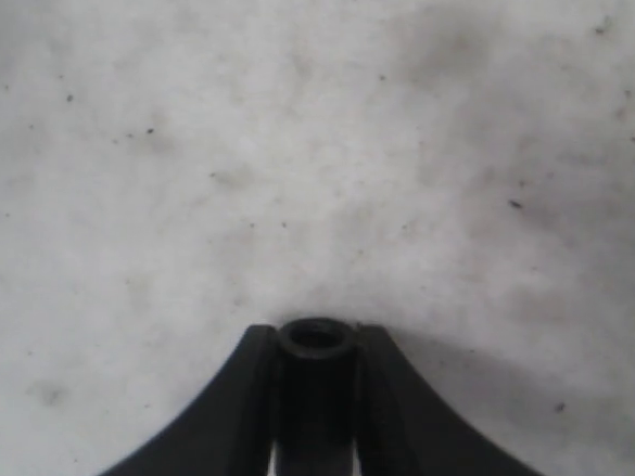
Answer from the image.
1. does the short black cylindrical sleeve at 315,414 sit further than 0.18 m away from the lens
Options: No | Yes
No
2. does the spot at pixel 484,156 sit further than 0.05 m away from the lens
Options: Yes | No
Yes
3. does the spot at pixel 195,97 sit further than 0.22 m away from the lens
Options: No | Yes
No
4. does the spot at pixel 176,295 sit further than 0.064 m away from the lens
Options: No | Yes
Yes
5. does the spot at pixel 373,388 sit further than 0.061 m away from the lens
Options: Yes | No
Yes
